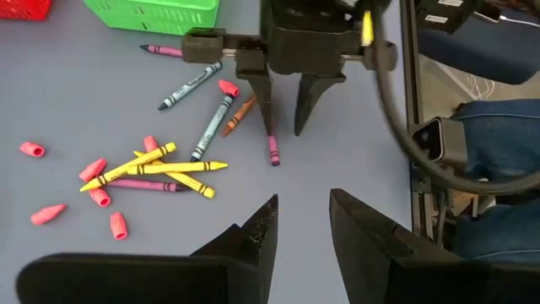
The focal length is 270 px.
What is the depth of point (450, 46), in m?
0.80
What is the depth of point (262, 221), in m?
0.07
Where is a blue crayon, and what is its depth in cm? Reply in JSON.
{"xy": [182, 89], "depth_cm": 29.9}
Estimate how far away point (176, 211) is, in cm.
26.1
